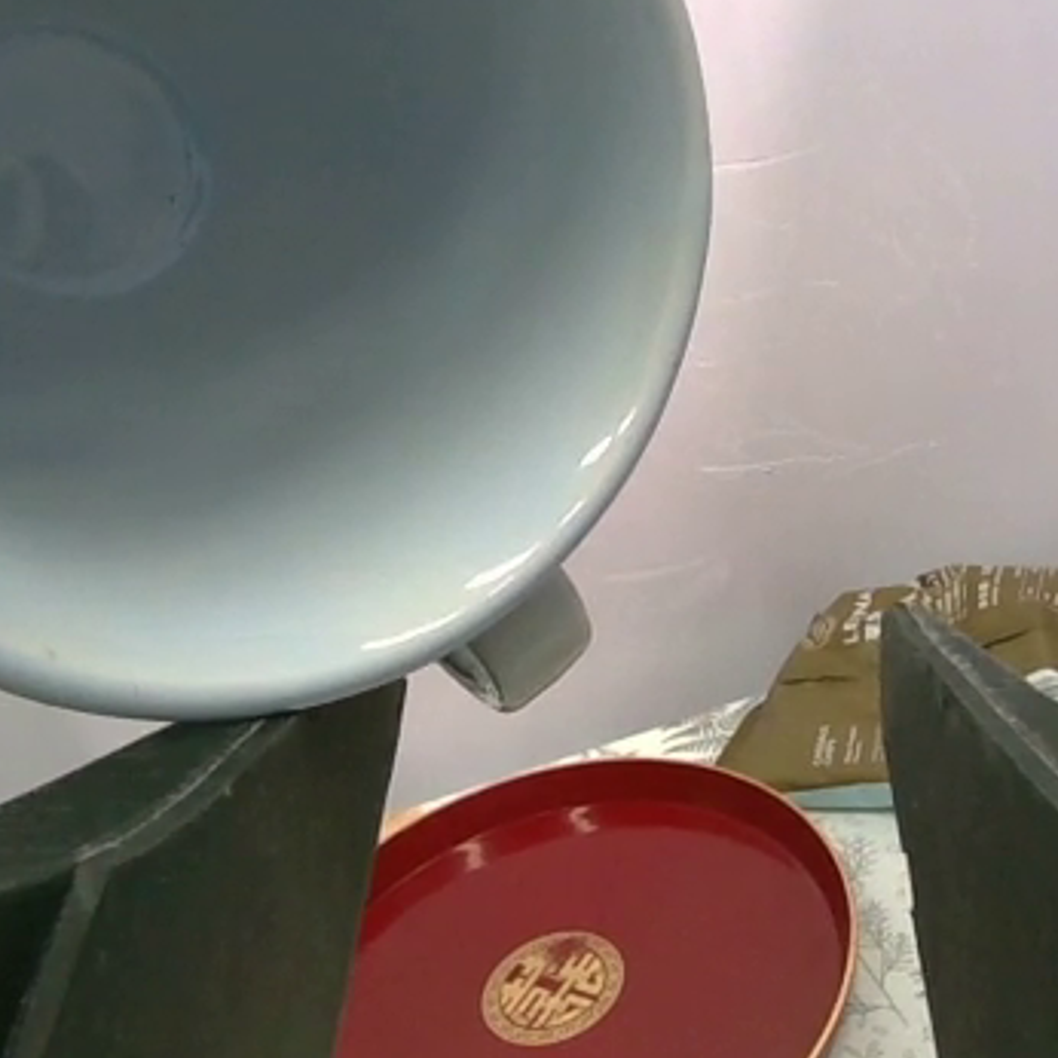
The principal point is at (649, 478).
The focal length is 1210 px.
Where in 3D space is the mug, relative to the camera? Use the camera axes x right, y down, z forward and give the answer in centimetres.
(-4.9, -3.6, 12.7)
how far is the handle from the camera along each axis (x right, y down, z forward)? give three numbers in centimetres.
(-1.4, 1.9, 12.4)
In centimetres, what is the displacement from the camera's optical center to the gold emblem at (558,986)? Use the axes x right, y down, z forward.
(-4.4, 24.6, 58.0)
